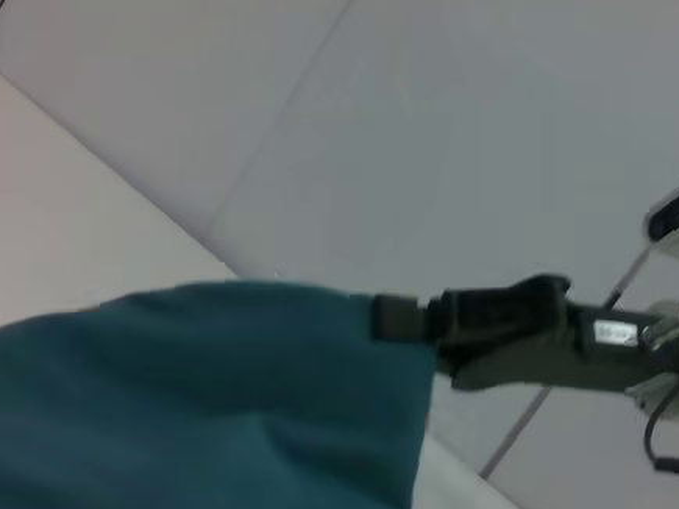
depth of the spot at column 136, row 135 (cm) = 107.6
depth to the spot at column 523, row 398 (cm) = 85.0
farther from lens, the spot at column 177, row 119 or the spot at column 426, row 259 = spot at column 177, row 119
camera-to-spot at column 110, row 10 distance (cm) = 110.3
